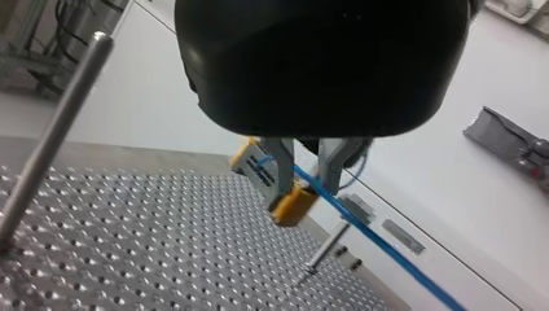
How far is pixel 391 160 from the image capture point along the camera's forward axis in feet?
4.18

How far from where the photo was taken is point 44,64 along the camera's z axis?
1.84 metres

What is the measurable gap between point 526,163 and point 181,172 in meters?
0.98

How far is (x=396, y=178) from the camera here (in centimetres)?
127.1

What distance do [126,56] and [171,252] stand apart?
1.33m

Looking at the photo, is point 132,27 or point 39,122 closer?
point 132,27

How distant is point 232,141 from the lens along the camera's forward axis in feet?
4.16

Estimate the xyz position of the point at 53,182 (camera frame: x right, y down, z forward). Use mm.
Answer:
(-197, 12, 346)

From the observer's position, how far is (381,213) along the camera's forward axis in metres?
1.06

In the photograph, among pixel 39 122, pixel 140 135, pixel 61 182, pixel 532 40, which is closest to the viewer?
pixel 61 182

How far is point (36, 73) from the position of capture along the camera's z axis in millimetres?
1877

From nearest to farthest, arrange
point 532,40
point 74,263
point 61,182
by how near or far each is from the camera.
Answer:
1. point 74,263
2. point 61,182
3. point 532,40

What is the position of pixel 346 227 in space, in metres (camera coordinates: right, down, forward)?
(0.082, 0.072, 0.478)

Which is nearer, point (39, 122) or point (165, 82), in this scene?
point (165, 82)

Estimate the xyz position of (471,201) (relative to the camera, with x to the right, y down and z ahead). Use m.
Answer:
(0.577, 0.101, 1.182)

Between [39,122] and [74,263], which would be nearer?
[74,263]

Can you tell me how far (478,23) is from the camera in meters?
1.19

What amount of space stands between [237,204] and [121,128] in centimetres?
112.4

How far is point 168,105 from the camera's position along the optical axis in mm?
1392

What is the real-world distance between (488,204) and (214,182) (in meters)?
0.94

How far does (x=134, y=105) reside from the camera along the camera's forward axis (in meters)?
1.48

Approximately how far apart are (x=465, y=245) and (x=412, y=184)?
0.776ft

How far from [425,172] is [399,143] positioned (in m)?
0.12
